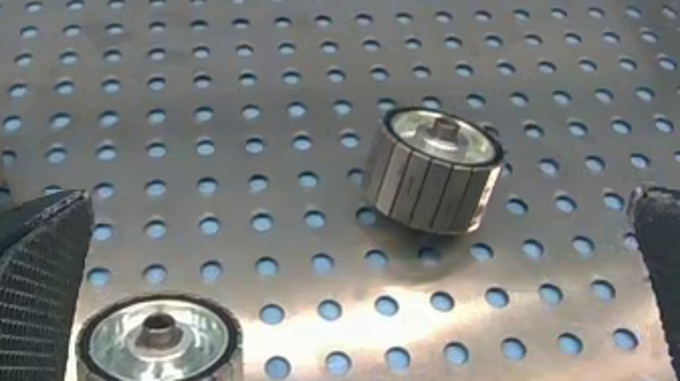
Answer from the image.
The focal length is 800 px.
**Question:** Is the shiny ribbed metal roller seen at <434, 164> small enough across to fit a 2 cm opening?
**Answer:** no

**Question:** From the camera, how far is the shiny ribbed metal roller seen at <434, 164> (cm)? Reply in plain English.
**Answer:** 20.5 cm or so.

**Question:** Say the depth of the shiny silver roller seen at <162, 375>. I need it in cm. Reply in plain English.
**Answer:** About 16.4 cm from the camera.

